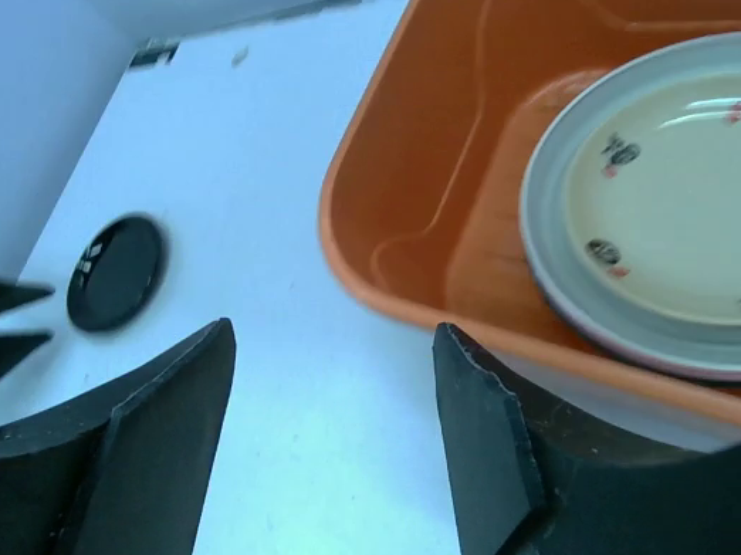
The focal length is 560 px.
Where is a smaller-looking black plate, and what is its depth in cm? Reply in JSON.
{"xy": [118, 271], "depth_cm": 64.8}
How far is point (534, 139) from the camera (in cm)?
42.3
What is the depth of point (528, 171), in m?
0.337
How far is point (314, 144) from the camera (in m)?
0.579
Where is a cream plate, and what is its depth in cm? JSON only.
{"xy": [689, 186], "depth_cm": 30.7}
